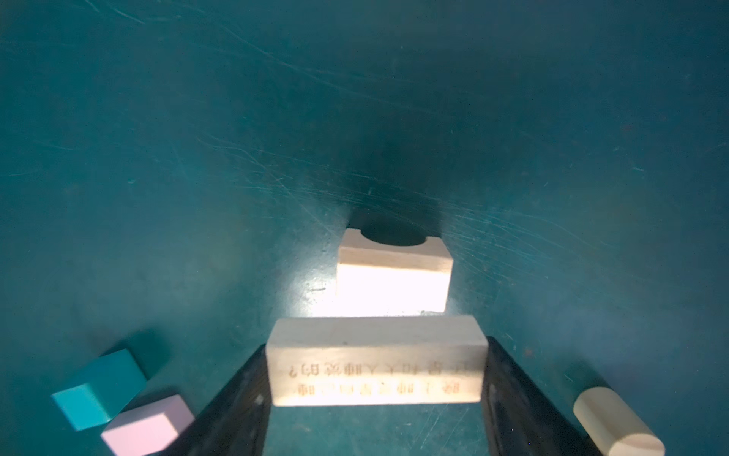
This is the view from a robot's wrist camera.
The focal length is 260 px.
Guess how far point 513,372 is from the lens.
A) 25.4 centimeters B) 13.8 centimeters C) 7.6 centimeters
C) 7.6 centimeters

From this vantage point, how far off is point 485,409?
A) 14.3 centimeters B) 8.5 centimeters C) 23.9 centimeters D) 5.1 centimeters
B) 8.5 centimeters

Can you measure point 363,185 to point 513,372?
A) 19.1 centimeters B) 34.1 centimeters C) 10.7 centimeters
C) 10.7 centimeters

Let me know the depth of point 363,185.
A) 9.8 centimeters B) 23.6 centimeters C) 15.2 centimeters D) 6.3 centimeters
C) 15.2 centimeters

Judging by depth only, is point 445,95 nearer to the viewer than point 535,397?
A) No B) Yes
A) No

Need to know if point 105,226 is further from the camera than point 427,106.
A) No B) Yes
B) Yes

